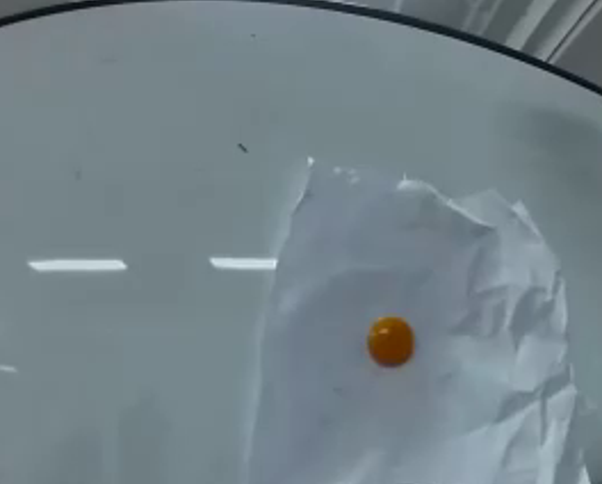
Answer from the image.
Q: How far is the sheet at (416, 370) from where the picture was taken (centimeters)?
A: About 19.8 cm
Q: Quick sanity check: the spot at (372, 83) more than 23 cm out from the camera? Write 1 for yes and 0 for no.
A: 1
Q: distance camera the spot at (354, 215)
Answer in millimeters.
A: About 257 mm
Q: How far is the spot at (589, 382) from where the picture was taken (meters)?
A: About 0.191 m
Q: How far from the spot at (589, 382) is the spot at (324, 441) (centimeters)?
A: About 21.6 cm
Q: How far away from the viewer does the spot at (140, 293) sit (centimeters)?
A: About 22.8 cm
